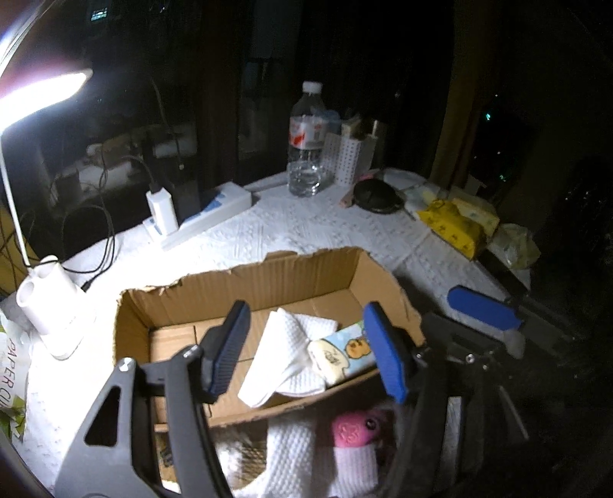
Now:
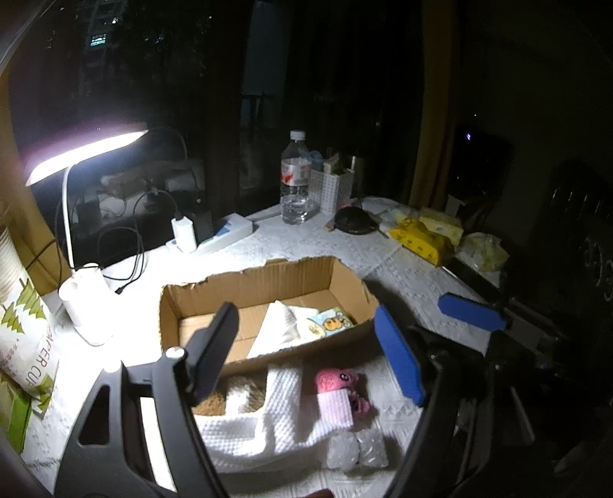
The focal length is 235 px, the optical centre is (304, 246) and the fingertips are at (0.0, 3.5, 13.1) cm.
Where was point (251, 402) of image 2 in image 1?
[246, 467]
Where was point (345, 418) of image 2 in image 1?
[368, 477]
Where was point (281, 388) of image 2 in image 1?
[286, 457]
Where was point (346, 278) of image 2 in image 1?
[375, 278]
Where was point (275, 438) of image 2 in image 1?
out of view
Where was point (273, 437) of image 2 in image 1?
out of view
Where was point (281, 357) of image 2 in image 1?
[286, 412]
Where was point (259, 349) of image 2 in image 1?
[256, 384]
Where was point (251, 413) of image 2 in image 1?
[247, 487]
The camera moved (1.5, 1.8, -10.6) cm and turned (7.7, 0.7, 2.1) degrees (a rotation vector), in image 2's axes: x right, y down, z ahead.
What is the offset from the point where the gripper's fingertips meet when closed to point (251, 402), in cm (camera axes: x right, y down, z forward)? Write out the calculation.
Match in image 1: (246, 467)
Lens distortion: too large to triangulate
Estimated depth ≈ 19.1 cm
Right of the camera ≈ -5.2 cm
Down from the camera ≈ 15.4 cm
Offset = (right, down, depth) - fingertips = (-5.2, 15.4, 19.1) - (0.0, 3.5, 13.1) = (-5.2, 11.9, 6.0) cm
Is that point where the fingertips would close? no
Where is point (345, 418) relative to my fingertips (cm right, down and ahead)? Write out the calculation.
Match in image 1: (368, 477)
Lens distortion: too large to triangulate
Estimated depth ≈ 19.3 cm
Right of the camera ≈ 4.2 cm
Down from the camera ≈ 17.7 cm
Offset = (right, down, depth) - fingertips = (4.2, 17.7, 19.3) - (0.0, 3.5, 13.1) = (4.2, 14.2, 6.2) cm
Is that point where the fingertips would close? no
